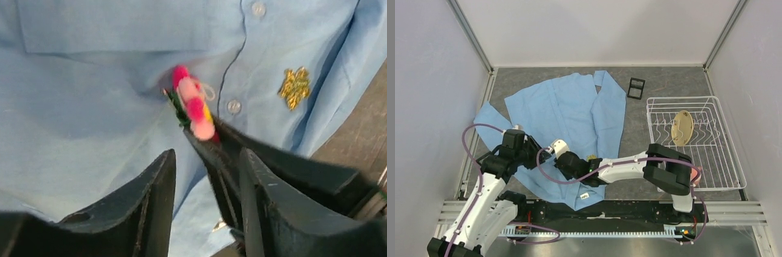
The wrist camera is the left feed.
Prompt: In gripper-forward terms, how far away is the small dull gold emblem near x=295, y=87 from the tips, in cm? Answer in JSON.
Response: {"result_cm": 14}

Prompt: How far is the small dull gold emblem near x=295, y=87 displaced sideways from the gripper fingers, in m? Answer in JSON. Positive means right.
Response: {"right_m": 0.09}

